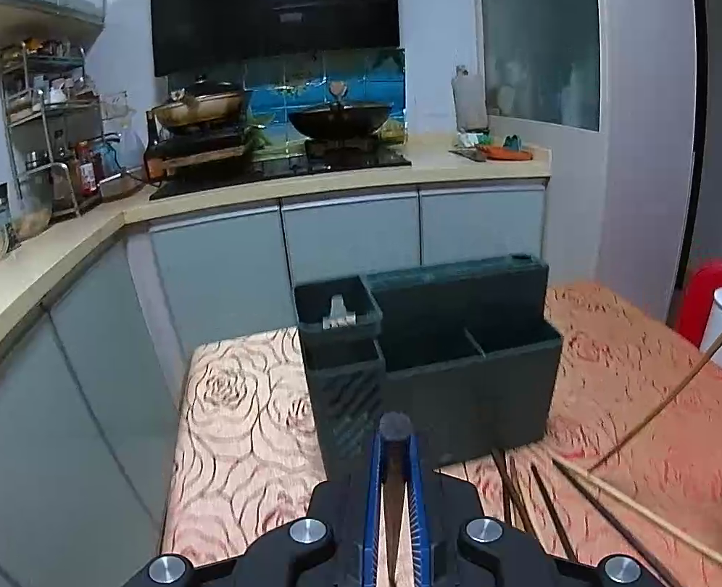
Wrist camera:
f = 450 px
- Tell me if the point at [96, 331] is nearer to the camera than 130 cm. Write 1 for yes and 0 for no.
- 1
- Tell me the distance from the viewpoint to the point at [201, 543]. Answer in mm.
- around 309 mm
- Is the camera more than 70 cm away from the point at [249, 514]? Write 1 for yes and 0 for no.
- 0
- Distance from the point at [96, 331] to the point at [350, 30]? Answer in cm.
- around 120.6 cm
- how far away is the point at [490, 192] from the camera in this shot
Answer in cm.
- around 118.4 cm
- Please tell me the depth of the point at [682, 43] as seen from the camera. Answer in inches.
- around 30.5 in
